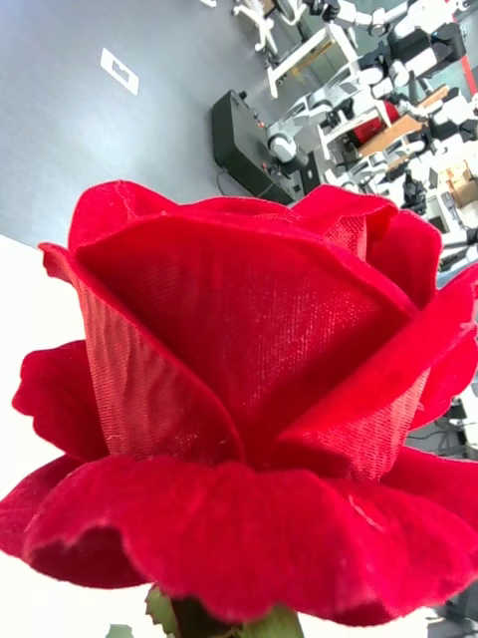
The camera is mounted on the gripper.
Of the spot at [423, 15] and the spot at [345, 22], the camera is farther from the spot at [345, 22].
The spot at [249, 194] and the spot at [20, 88] are 1.5 m apart.
From where the picture was taken, the spot at [358, 637] is about 0.7 m away.
The z-distance from the camera to the spot at [20, 88] is 1.5 m.
The front-to-back separation from the spot at [249, 194] back to the spot at [400, 142] is 0.8 m.
In this image, the depth of the spot at [142, 91] is roughly 2.2 m.
A straight line from the spot at [345, 22] to the spot at [423, 15] would be 0.6 m long.
